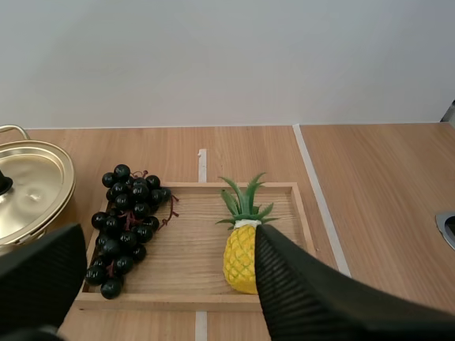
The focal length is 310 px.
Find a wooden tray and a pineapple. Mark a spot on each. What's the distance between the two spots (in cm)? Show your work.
Wooden tray: at (180, 277), depth ≈ 34.2 cm
Pineapple: at (239, 249), depth ≈ 30.4 cm
Difference across the image ≈ 7.6 cm
Depth difference = 34.2 - 30.4 = 3.8 cm
Total distance = √(difference across the image² + depth difference²) = √(7.6² + 3.8²) = 8.5 cm
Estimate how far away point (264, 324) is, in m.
0.311
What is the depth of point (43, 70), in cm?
46.9
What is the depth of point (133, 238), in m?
0.338
